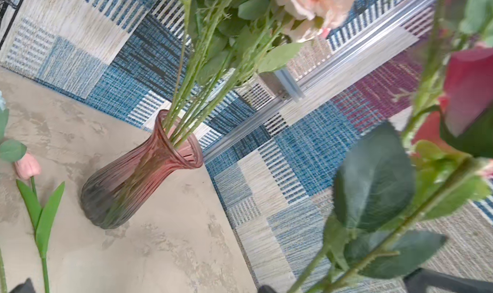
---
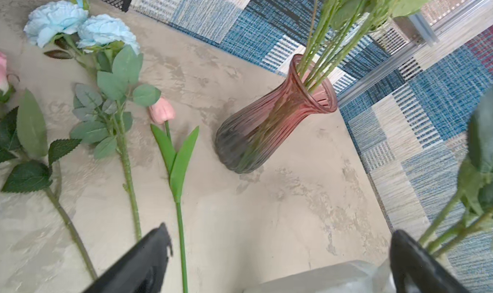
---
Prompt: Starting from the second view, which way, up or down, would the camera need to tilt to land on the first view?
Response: up

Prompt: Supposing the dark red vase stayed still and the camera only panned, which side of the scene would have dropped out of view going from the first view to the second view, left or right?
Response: right

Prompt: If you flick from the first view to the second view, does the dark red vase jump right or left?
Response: right

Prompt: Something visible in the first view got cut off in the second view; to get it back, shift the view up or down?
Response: up

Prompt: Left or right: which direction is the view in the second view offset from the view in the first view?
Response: left

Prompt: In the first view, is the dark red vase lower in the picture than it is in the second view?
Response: yes

